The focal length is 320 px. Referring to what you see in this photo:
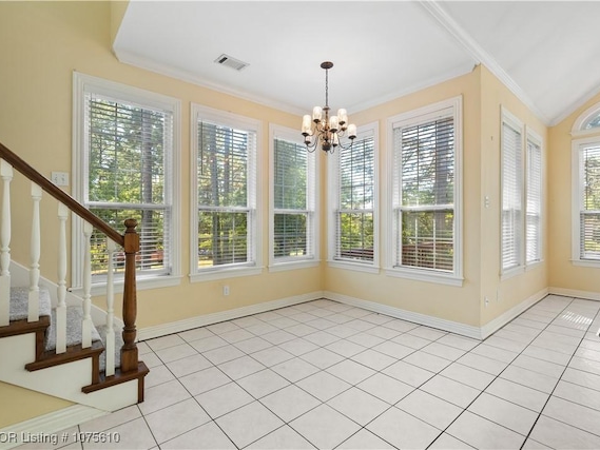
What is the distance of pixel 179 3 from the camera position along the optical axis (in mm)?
2524

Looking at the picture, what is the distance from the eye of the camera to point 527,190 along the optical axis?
4720 millimetres

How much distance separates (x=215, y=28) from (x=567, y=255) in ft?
20.2

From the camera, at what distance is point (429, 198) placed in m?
3.88

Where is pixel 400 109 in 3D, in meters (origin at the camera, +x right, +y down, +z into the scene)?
(1.28, -1.48, 4.12)

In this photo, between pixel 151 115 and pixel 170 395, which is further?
pixel 151 115

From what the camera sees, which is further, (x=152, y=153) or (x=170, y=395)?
(x=152, y=153)

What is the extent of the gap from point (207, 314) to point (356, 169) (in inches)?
111

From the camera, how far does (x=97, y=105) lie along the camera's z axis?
302cm

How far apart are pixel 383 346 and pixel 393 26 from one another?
9.69 ft

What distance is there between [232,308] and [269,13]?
3.17 metres

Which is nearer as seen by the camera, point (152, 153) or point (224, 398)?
point (224, 398)

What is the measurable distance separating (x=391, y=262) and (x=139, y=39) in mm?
3703

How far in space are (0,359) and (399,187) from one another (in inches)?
157

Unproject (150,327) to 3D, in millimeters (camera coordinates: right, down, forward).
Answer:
(-1564, 1067, 3298)

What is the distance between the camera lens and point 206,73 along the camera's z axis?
3.58 metres

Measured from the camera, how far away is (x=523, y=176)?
14.9 feet

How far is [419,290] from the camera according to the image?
391 cm

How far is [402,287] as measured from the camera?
407 cm

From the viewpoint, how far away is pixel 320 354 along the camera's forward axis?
117 inches

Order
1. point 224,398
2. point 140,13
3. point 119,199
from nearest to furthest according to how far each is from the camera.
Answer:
1. point 224,398
2. point 140,13
3. point 119,199

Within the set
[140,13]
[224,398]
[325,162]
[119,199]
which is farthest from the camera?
[325,162]

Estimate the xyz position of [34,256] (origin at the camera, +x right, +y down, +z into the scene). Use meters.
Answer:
(-1.56, 0.19, 1.84)
